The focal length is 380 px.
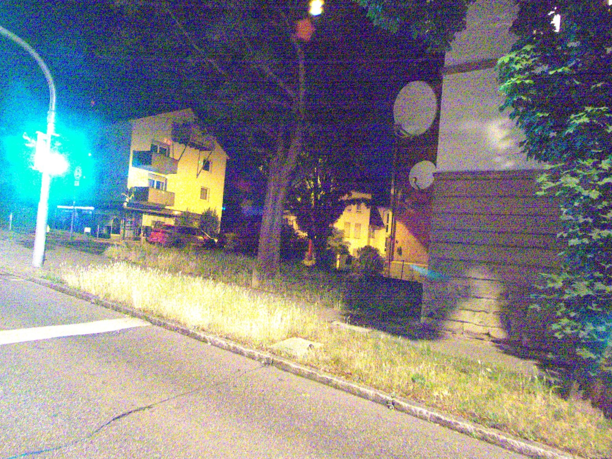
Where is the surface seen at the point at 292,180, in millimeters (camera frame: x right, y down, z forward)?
(-429, -1527, 12271)

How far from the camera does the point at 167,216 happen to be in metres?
32.5

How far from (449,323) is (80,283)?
23.7 ft

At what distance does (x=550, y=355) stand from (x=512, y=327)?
66 cm

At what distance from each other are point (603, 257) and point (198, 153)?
113 ft

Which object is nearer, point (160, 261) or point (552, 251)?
point (552, 251)

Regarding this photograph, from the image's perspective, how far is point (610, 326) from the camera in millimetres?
3707

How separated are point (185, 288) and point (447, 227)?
5354 millimetres

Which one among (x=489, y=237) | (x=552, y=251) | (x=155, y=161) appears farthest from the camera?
(x=155, y=161)

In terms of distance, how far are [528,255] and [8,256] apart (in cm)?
1280

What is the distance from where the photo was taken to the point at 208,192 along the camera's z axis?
3672 centimetres

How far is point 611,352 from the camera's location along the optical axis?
12.2 ft

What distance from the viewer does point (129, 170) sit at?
28989 mm

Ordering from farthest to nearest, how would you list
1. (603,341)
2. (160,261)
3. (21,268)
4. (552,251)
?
(160,261) → (21,268) → (552,251) → (603,341)

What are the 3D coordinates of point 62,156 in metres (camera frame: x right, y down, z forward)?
(-6.04, -1.73, 9.22)

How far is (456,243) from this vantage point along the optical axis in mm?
7186

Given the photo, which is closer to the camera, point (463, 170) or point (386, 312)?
point (463, 170)

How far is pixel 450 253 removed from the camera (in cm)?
720

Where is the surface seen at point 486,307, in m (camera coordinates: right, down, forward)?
(3.20, 1.34, 6.76)

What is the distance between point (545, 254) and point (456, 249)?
1398mm

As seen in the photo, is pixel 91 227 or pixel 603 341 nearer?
pixel 603 341

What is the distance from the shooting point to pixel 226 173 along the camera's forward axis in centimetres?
3854

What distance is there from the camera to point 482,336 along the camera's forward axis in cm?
678
